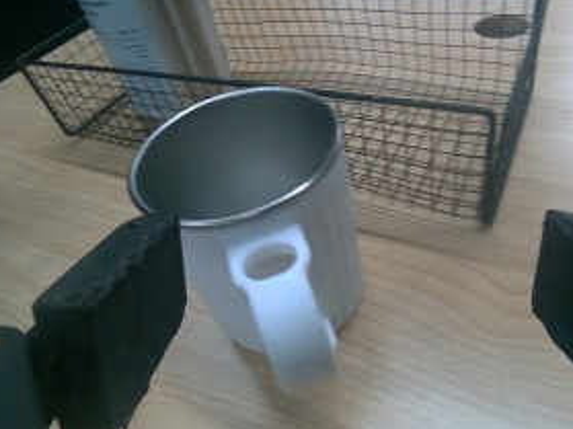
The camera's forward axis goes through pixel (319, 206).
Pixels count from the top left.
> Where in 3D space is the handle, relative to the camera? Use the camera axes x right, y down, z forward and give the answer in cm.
(-1.1, 2.9, 13.6)
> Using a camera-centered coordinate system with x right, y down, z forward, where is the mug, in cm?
(-1.7, 1.1, 15.1)
